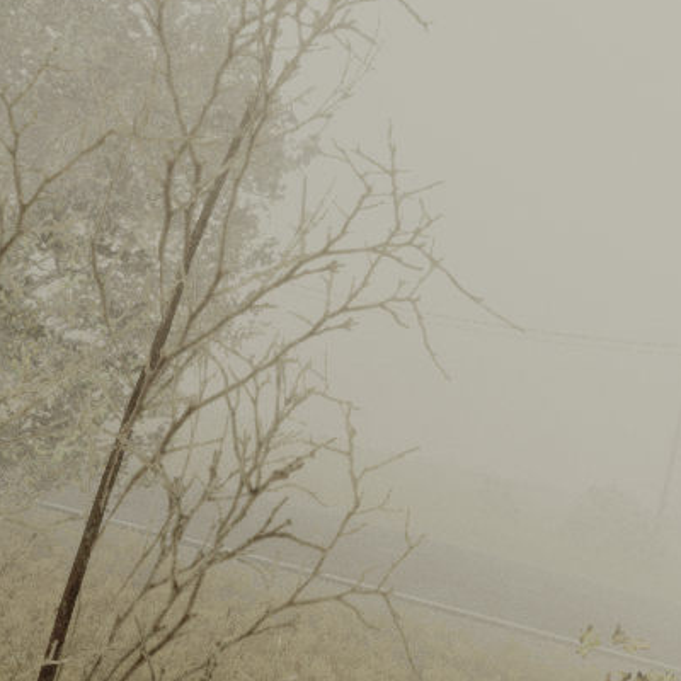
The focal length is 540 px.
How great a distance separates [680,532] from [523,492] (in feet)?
40.6

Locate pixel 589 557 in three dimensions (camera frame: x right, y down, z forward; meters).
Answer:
(12.96, 11.28, 26.56)

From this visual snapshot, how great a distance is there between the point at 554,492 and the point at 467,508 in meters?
10.5

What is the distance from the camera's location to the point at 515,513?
31.9m

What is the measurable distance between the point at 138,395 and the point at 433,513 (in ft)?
88.6

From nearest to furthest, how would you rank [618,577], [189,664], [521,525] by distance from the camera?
[189,664]
[618,577]
[521,525]

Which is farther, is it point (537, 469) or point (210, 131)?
point (537, 469)

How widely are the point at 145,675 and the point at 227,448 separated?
23.5 m

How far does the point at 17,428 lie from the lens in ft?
35.6

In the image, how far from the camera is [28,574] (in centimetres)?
1408

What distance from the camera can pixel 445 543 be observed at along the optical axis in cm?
2333

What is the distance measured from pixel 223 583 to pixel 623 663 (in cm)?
1224

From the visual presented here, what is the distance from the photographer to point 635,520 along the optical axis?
26814 millimetres

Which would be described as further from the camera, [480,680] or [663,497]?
[663,497]

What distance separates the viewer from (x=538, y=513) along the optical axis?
1374 inches

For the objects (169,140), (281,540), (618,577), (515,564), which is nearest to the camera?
(169,140)

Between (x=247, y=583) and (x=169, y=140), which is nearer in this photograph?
(x=169, y=140)

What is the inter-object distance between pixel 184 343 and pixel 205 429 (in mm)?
34861

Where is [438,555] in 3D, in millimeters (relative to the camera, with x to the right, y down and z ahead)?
(3987, 8736, 21129)

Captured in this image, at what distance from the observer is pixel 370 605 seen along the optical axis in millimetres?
15918

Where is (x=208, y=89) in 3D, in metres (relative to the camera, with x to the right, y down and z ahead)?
(-2.80, -5.37, 12.51)
